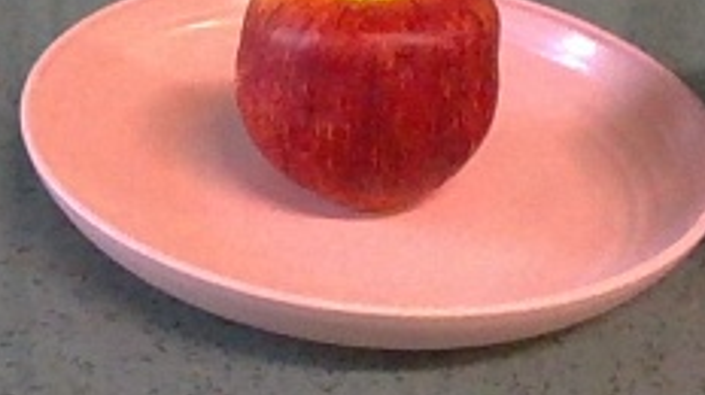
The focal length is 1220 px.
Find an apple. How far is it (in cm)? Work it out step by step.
Location: (369, 44)
Edges: (238, 42), (494, 106)
Apparent size = sqrt((494 - 238)**2 + (106 - 42)**2) = 264 px
Real size ~ 7.0 cm
Distance from the camera = focal length * real size / apparent size = 1220 * 7.0 / 264 = 32.3 cm
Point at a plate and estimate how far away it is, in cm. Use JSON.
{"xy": [597, 180], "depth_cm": 34.8}
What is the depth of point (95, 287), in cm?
30.9
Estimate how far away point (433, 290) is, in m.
0.31
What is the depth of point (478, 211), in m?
0.34
